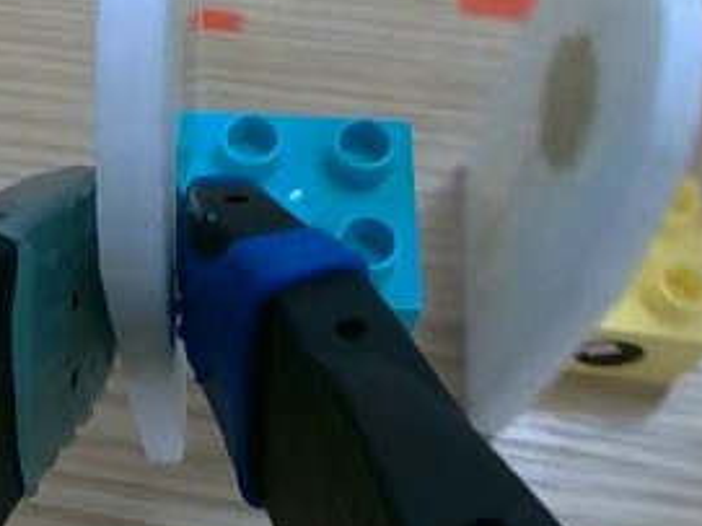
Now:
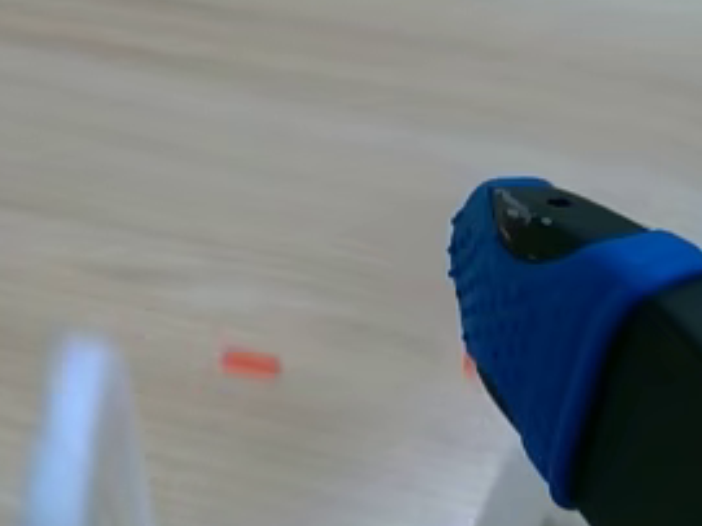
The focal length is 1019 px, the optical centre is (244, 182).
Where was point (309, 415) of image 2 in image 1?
[279, 76]
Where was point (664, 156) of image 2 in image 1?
out of view
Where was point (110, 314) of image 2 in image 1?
out of view
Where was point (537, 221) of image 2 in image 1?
on the gripper
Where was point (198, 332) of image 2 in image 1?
out of view
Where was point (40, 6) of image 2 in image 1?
out of view
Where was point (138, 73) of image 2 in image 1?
out of view
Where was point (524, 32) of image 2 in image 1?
out of view
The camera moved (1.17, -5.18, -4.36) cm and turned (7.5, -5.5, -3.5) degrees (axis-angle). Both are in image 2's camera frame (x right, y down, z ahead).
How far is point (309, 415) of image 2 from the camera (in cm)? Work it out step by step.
In image 1: (279, 76)
Lens distortion: small
Corrected for the turn = (279, 76) rotated by (-7.5, 5.5, 3.5) degrees = (380, 215)
Shift in y = 215 − 415 = -200 px
Pixels from centre = 215 − 182 = 33 px
Depth = (focal length × move down − pixels from centre × move ahead) / shift = (1019 × (-5.18) − 33 × (-4.36)) / (-200) = (-5278.42 − (-143.88)) / (-200) = -5134.54 / (-200) = 25.7 cm
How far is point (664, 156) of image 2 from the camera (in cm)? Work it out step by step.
In image 1: out of view, so can't triangulate
Estimated depth ≈ 30.6 cm
